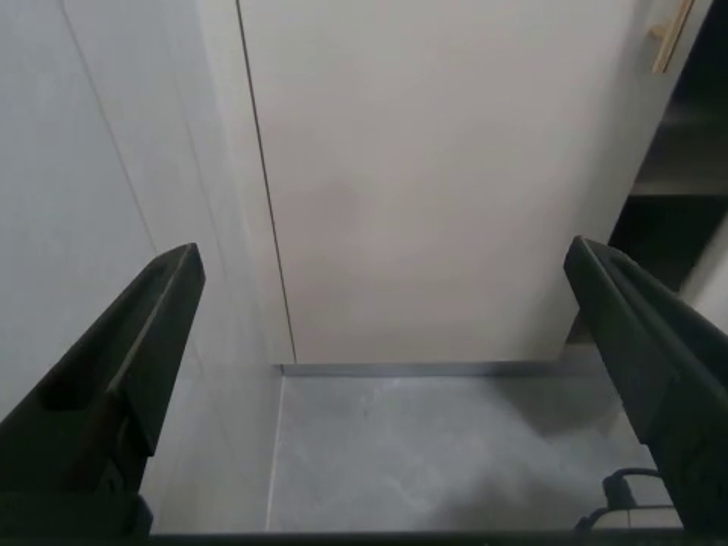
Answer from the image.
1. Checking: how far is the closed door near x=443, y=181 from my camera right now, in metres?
0.525 m
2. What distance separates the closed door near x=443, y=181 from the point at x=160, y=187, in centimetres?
31.5 cm
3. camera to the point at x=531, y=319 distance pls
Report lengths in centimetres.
68.9 cm
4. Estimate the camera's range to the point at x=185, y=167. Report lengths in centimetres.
33.2 cm
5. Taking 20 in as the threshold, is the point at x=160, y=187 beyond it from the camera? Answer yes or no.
no
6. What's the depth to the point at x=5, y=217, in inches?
6.5 in
